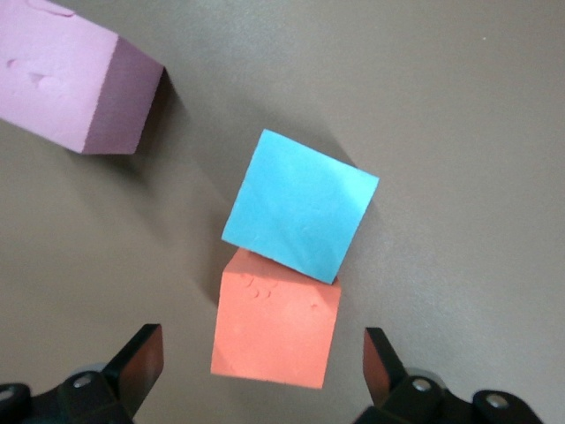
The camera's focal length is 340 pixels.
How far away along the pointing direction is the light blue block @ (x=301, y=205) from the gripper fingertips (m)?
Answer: 0.009 metres
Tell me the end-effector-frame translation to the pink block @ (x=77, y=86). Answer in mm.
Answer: 89 millimetres to the left, 124 millimetres up and 9 millimetres forward
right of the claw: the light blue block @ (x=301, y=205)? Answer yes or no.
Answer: Yes
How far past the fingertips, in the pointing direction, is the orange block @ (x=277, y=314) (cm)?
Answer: 1.5 centimetres
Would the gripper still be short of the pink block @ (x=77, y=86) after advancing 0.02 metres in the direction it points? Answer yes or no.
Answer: No
